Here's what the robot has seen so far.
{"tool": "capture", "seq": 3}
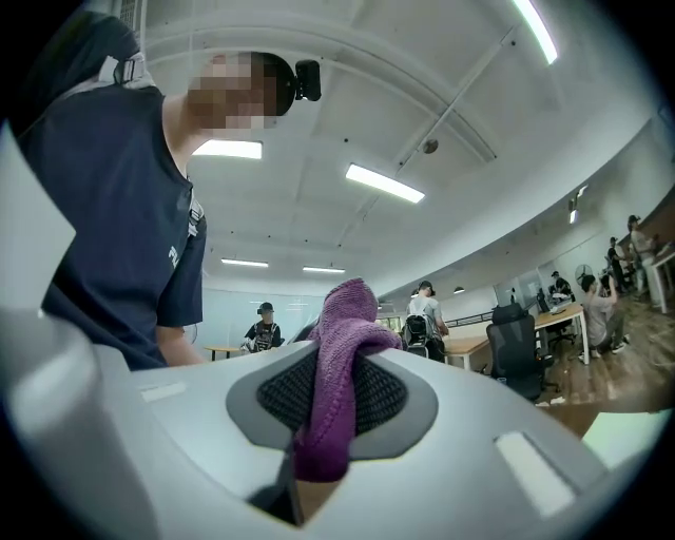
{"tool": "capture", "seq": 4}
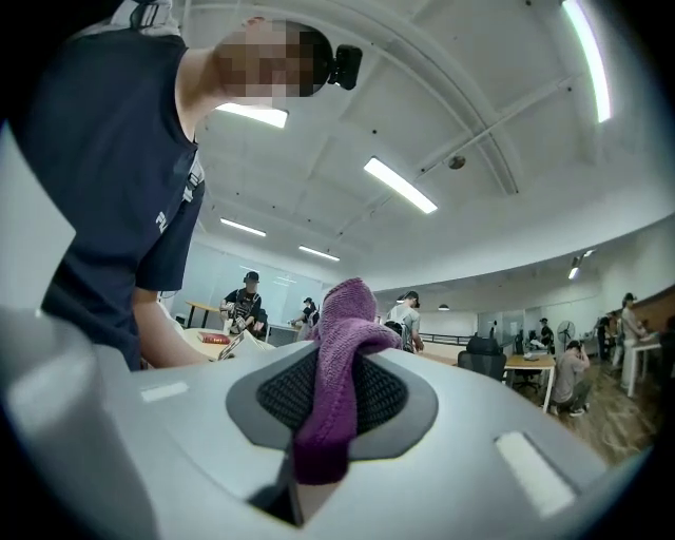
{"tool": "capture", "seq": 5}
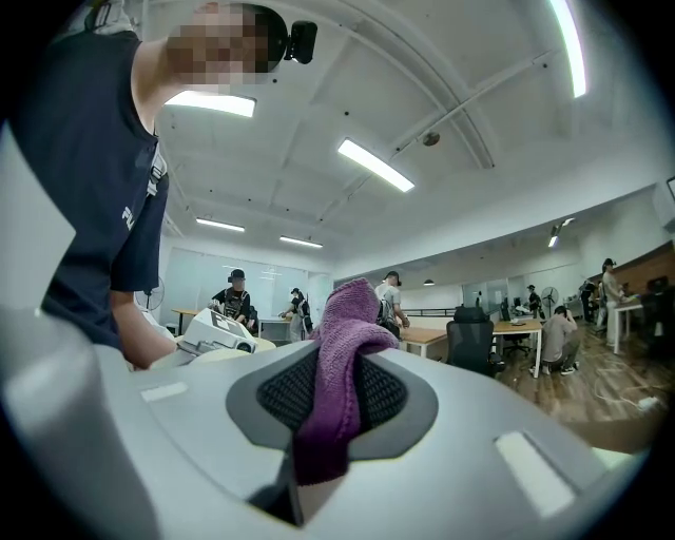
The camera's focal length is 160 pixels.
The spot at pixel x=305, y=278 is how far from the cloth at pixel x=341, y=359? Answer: 560 cm
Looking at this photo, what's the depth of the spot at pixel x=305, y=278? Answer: 552 cm
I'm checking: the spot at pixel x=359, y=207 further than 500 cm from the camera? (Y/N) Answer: N
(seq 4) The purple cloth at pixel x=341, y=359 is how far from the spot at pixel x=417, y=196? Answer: 318 cm
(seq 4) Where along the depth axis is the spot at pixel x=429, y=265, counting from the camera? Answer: 320 cm
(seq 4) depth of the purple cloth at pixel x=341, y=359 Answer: 6 cm
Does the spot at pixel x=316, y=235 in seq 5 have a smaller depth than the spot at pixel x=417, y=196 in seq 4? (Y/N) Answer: N
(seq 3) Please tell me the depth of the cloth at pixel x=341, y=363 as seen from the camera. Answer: 6 cm
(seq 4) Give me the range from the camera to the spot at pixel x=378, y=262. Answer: 477 cm
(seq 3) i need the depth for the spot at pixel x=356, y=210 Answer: 366 cm
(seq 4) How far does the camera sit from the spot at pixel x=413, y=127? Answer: 166 cm
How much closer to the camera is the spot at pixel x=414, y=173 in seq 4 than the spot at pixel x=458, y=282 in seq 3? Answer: 215 cm
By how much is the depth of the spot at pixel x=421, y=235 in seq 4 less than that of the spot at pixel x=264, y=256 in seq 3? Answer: 163 cm
